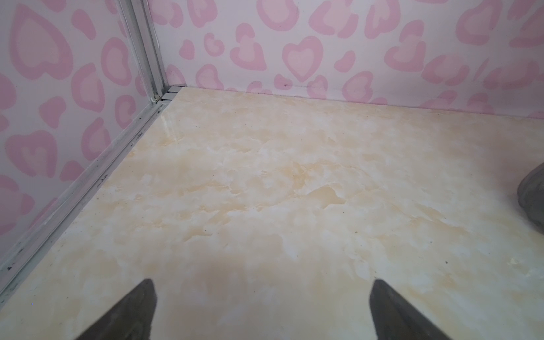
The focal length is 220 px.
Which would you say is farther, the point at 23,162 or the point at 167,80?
the point at 167,80

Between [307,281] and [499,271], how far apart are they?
0.179 meters

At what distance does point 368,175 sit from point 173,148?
264mm

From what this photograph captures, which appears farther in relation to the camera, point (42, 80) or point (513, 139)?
point (513, 139)

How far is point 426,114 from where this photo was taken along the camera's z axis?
0.400m

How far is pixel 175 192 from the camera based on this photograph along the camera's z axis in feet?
0.832

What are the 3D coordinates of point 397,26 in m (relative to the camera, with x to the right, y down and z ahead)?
(0.202, -0.218, 0.366)

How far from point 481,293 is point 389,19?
36.2 centimetres

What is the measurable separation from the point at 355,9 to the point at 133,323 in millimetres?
442

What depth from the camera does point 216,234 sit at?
0.220 metres

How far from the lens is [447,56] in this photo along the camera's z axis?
1.273 ft

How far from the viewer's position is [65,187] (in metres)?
0.295

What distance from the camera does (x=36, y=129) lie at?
0.250 m

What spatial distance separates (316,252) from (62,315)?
0.214m

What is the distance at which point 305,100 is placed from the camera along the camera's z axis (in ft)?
1.363

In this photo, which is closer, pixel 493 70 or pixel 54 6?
pixel 54 6

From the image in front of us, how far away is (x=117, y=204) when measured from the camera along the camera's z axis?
0.237 meters

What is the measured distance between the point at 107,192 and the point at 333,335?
0.264 meters

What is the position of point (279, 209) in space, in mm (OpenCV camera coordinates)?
(7, 40, 246)

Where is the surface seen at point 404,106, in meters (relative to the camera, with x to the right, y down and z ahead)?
(0.261, -0.119, 0.450)

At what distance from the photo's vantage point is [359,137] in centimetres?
34.6

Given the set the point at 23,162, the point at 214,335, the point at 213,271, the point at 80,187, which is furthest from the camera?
the point at 80,187

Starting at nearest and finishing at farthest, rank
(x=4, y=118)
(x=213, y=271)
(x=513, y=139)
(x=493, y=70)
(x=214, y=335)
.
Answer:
(x=214, y=335) < (x=213, y=271) < (x=4, y=118) < (x=513, y=139) < (x=493, y=70)
